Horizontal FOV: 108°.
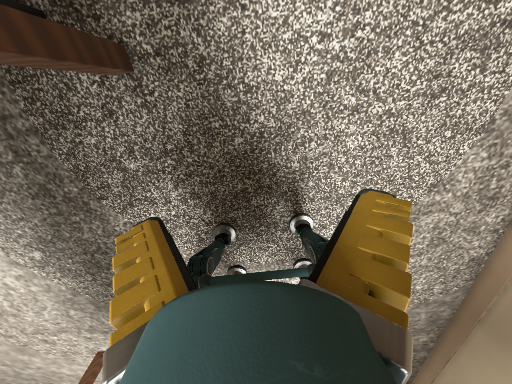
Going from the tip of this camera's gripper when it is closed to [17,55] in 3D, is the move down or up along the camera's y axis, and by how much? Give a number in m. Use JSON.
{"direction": "up", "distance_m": 0.215}

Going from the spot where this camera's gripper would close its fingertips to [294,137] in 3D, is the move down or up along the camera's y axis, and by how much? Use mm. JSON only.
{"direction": "up", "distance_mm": 195}

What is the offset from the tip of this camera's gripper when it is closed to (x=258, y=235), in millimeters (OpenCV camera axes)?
(9, 166, 680)

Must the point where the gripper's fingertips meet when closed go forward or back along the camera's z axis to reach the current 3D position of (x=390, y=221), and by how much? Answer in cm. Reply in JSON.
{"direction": "back", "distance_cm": 4.1}

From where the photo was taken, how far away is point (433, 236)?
78.9cm

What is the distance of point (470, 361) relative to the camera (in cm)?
101.2

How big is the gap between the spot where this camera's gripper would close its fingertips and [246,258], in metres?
0.803

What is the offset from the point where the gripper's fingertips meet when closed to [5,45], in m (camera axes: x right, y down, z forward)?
(-0.341, -0.218, 0.136)

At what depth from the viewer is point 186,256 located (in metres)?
0.863

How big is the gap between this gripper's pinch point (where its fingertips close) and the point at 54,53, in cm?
46.7

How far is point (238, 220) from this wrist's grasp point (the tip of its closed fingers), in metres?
0.654

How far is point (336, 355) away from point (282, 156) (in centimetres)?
61.8

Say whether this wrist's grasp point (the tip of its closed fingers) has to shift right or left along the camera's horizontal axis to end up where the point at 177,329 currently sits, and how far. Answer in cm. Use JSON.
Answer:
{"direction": "left", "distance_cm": 1.7}

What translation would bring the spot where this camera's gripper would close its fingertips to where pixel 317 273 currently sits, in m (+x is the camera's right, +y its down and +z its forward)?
(0.020, 0.008, -0.052)

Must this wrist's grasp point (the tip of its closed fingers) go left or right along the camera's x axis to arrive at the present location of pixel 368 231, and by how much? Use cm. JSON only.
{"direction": "right", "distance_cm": 4.3}

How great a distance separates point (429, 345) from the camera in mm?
1243

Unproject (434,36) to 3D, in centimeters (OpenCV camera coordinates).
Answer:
(45.3, -39.5, 47.3)

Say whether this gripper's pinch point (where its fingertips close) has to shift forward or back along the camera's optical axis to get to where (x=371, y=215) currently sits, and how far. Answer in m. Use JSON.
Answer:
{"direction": "back", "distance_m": 0.036}

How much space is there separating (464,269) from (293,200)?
0.928 meters

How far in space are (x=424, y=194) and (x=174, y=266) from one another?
0.903 m
